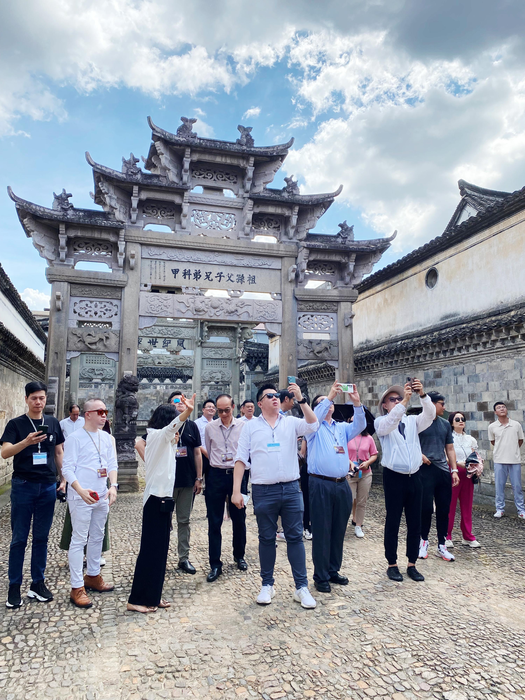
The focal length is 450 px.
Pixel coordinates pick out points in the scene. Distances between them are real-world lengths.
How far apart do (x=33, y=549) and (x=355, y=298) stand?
8993 mm

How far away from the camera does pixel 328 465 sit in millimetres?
4344

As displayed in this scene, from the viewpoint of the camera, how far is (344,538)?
5297 mm

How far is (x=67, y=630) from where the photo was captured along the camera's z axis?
3.37 meters

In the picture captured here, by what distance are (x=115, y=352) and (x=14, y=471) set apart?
6.01 metres

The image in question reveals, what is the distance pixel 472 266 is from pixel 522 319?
9.53 feet

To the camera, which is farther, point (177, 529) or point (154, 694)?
point (177, 529)

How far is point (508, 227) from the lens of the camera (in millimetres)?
9250

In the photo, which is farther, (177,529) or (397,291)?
(397,291)

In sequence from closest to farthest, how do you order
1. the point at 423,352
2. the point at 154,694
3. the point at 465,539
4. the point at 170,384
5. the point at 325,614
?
the point at 154,694, the point at 325,614, the point at 465,539, the point at 423,352, the point at 170,384

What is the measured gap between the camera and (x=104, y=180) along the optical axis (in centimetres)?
988

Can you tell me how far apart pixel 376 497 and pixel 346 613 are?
19.9ft

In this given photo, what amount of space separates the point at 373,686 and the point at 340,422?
2.31m

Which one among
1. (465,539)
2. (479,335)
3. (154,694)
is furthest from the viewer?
(479,335)

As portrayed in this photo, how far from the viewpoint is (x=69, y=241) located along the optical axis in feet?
32.2

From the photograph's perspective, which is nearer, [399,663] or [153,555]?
[399,663]

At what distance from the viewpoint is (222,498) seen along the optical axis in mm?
4770

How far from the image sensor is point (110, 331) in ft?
31.9

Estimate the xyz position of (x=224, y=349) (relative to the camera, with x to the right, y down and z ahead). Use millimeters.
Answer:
(-1858, -21, 21719)

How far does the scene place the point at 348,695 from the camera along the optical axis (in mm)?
2625

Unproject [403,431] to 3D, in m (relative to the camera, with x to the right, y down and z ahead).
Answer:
(1.47, 0.85, 4.66)

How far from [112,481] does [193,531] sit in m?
2.48

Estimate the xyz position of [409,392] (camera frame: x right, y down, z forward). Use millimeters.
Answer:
(1356, 391, 4102)
